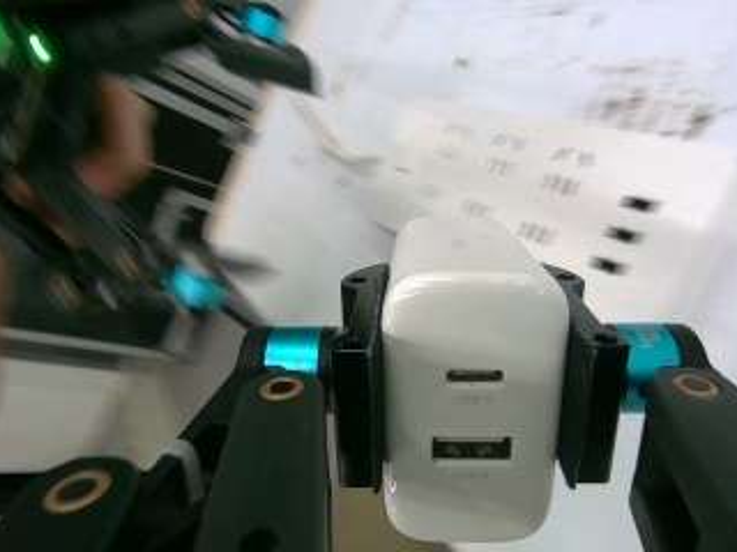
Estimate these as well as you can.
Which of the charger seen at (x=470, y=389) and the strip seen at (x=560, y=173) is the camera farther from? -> Probably the strip.
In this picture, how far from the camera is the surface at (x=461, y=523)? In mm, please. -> Somewhere near 90 mm.
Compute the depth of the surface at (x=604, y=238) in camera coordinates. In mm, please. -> Roughly 202 mm.
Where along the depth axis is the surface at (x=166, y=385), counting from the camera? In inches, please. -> About 113.1 in from the camera.
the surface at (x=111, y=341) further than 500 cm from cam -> No
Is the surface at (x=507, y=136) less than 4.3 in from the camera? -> No
